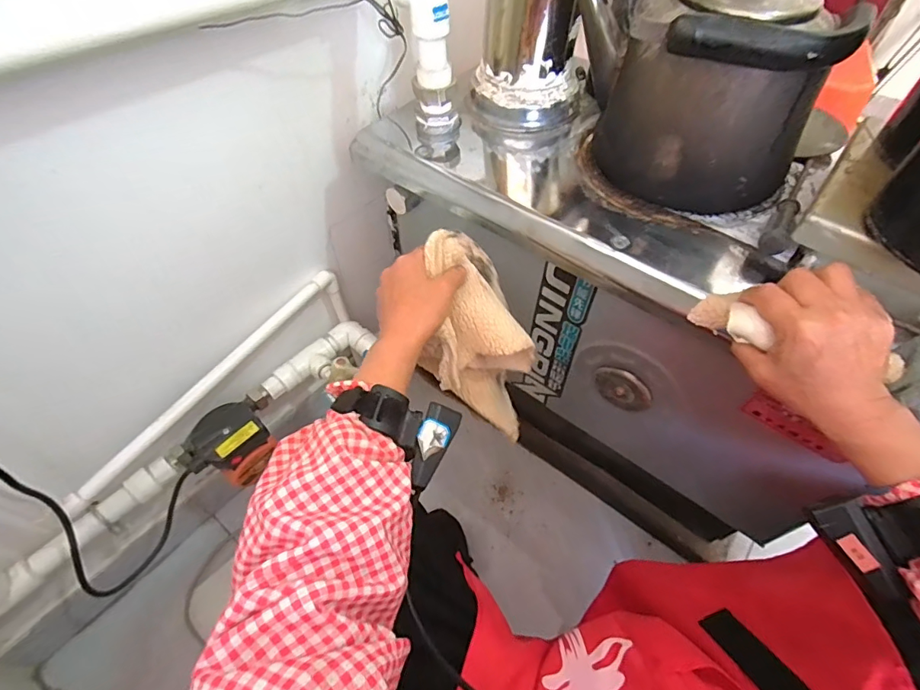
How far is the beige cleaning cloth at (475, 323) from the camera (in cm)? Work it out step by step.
Endpoints: (434, 231), (516, 441)
Real size ≈ 25.0 cm
Size in the image = √((516 - 434)² + (441 - 231)²) = 225 px
Focal length ≈ 460 px
Depth = focal length × real size / size in the image = 460 × 25.0 / 225 = 51.1 cm
